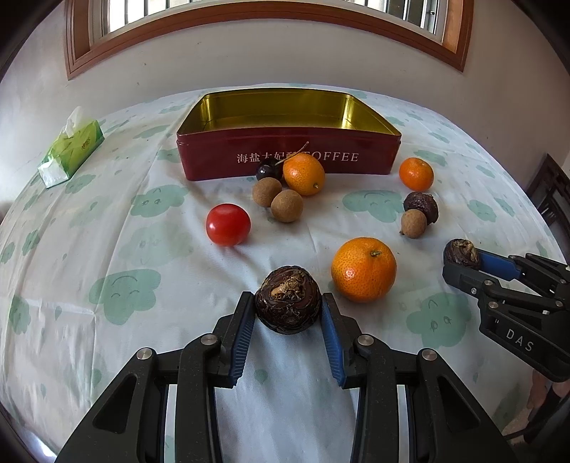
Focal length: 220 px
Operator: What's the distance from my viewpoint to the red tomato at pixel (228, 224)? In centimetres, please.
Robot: About 14.0 cm from the camera.
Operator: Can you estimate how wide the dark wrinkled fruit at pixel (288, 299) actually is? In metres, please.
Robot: About 0.035 m across.
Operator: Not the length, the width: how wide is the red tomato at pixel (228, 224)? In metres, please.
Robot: 0.031 m wide.
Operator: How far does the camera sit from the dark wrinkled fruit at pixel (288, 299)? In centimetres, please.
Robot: Around 10.6 cm.
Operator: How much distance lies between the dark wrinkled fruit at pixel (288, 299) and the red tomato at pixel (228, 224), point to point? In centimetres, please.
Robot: Looks like 6.6 cm.
